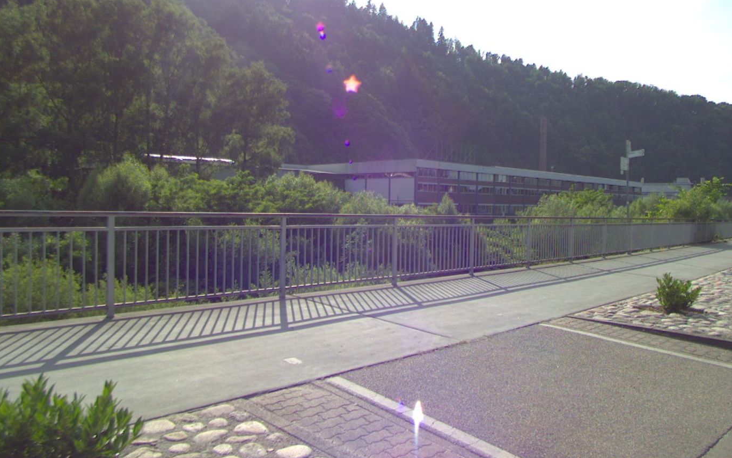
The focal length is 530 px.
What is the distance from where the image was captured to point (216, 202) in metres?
37.0

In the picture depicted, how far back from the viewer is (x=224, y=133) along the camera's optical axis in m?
70.2

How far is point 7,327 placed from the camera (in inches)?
837

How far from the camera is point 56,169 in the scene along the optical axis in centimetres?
5632

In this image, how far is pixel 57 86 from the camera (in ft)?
186

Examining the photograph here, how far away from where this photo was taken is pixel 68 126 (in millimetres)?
58485

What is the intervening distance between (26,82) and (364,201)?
40506mm

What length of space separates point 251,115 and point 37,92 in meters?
26.1

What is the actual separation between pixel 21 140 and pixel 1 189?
2744cm

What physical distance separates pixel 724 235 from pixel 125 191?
36334 mm

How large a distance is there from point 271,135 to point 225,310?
2169 inches

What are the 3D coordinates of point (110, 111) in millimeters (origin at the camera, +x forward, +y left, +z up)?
(61789, 30006, 13335)

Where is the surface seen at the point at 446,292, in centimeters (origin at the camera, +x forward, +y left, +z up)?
(880, -132, -100)

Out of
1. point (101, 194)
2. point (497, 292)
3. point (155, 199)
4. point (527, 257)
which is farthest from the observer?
point (155, 199)

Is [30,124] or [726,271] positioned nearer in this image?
[726,271]

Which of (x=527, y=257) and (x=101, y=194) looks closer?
(x=527, y=257)

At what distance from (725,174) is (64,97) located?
215ft

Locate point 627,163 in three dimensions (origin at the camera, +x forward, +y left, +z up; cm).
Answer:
(1758, -859, 209)

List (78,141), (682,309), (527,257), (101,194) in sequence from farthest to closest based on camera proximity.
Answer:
(78,141) > (101,194) > (527,257) > (682,309)

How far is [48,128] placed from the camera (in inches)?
2269

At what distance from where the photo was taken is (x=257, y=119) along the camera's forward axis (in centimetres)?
7713

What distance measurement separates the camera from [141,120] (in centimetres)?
6129

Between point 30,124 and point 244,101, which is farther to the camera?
point 244,101
